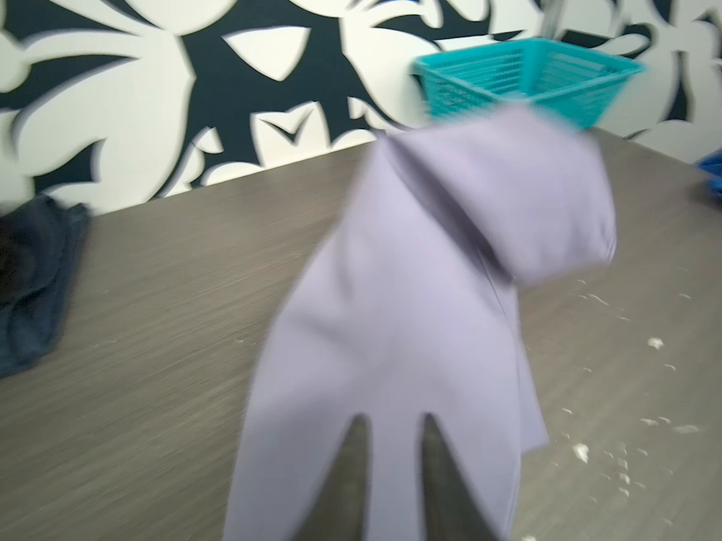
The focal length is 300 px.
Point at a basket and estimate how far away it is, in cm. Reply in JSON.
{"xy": [565, 74], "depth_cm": 65.4}
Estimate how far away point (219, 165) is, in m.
0.499
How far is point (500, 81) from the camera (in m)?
0.686
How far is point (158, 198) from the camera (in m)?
0.446
